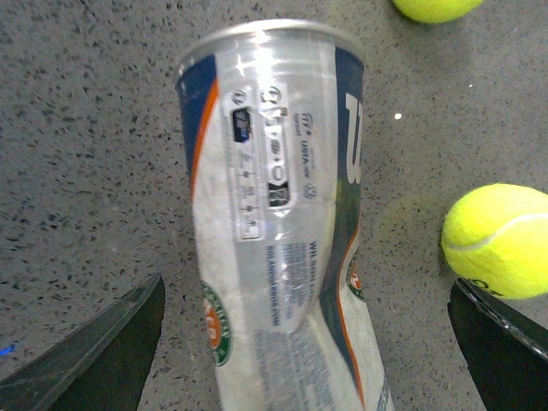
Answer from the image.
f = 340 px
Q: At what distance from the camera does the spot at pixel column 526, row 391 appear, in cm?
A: It's about 7.4 cm away.
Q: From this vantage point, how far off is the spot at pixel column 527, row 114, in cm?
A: About 27.9 cm.
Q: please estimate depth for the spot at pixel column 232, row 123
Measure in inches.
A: 3.8 in from the camera.
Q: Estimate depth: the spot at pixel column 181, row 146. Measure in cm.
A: It's roughly 15.8 cm from the lens.
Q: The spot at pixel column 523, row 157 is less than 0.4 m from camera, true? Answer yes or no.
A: Yes.
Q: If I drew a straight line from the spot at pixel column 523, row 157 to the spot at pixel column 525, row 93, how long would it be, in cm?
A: Estimated: 5.8 cm.
